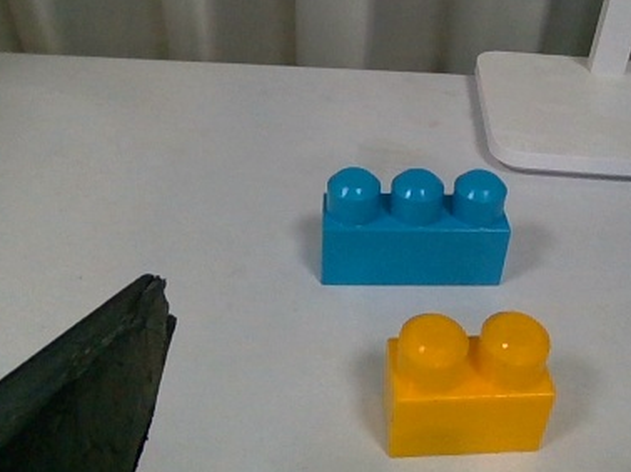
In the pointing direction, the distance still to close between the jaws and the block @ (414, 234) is 19.1 cm.
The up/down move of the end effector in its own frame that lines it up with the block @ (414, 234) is 12.1 cm down.
